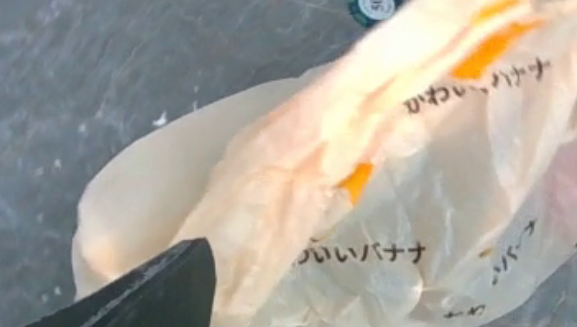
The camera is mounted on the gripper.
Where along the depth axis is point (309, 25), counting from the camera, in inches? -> 19.8 in
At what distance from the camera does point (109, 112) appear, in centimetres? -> 46.8 cm
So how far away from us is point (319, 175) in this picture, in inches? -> 10.3 in
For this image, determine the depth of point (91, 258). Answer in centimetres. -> 27.0 cm
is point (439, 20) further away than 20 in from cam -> No
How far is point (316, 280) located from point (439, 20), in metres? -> 0.129 m
